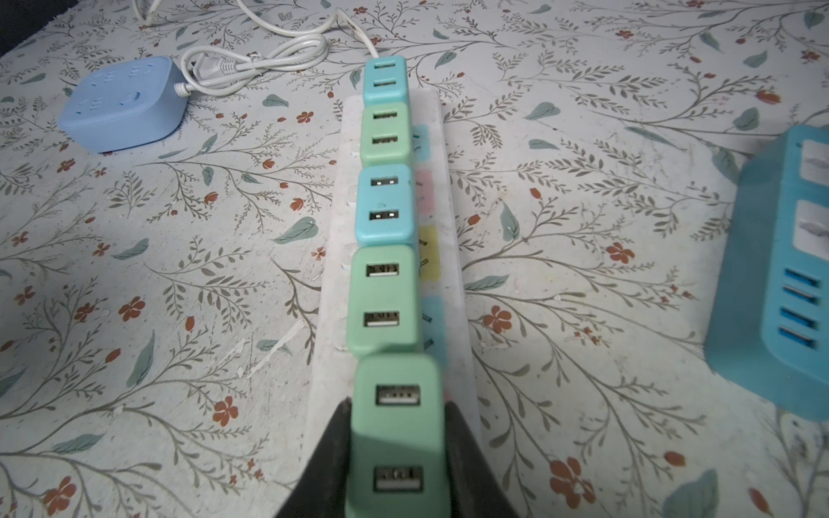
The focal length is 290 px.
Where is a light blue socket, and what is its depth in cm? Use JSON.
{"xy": [393, 197], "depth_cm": 12.7}
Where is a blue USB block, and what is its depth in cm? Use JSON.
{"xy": [384, 89], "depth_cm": 16.1}
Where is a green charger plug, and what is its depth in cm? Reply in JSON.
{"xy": [398, 479], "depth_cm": 7.2}
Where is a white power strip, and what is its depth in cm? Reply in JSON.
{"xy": [447, 346], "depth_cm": 13.8}
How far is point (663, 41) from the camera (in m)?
0.28
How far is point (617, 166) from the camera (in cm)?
21.6
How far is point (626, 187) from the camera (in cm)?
20.7
